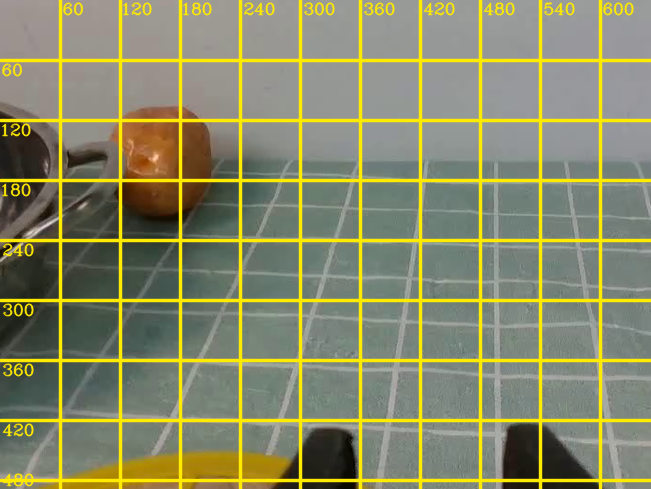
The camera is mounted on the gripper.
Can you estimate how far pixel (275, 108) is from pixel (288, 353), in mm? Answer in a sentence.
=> The distance is about 235 mm.
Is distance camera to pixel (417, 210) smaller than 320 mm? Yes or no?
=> No.
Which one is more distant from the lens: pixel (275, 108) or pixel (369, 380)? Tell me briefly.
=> Pixel (275, 108), by depth.
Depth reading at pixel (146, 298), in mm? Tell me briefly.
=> Roughly 470 mm.
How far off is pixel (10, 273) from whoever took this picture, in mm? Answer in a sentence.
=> I'd estimate 417 mm.
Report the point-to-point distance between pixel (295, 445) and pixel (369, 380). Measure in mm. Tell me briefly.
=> Just about 52 mm.
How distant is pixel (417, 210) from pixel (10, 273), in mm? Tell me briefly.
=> ~241 mm
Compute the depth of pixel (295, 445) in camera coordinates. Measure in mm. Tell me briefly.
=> Approximately 359 mm.
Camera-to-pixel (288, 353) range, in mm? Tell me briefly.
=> 416 mm, roughly.
